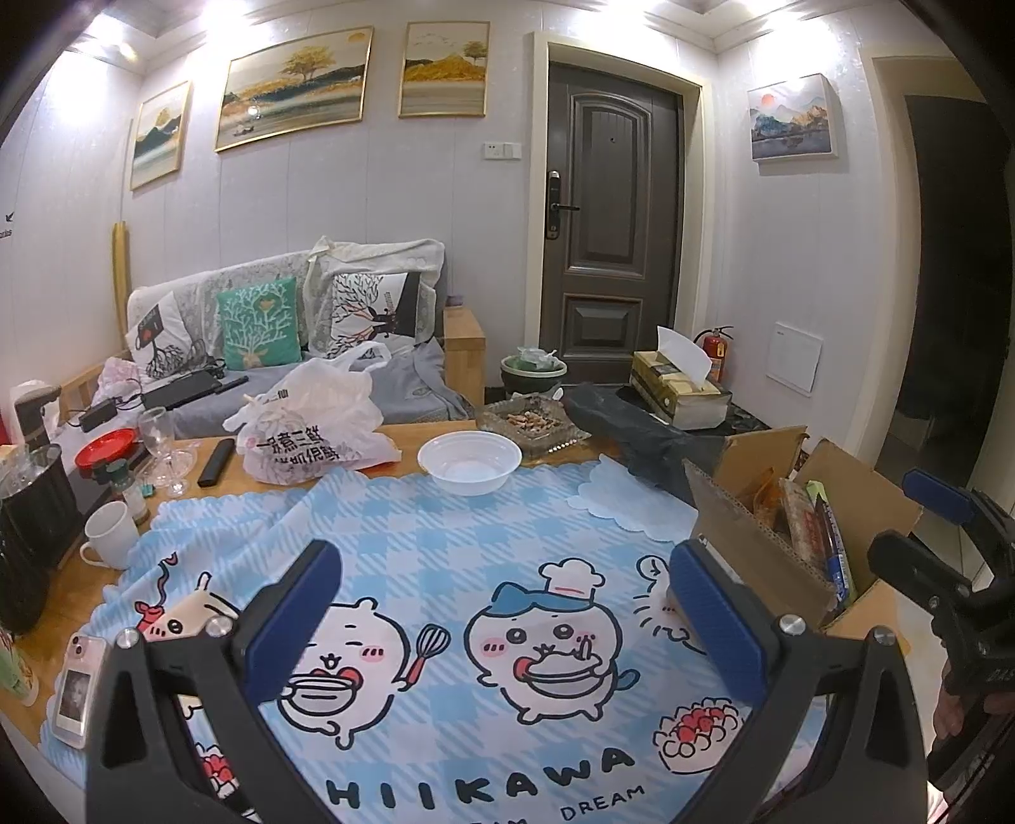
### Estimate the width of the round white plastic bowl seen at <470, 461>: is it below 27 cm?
yes

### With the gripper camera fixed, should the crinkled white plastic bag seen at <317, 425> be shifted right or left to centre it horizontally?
right

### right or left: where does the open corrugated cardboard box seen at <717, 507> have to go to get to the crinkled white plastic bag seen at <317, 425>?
left

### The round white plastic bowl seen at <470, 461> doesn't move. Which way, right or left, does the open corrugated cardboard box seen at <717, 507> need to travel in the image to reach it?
left

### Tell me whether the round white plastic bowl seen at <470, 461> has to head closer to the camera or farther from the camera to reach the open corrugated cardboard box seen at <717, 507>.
closer

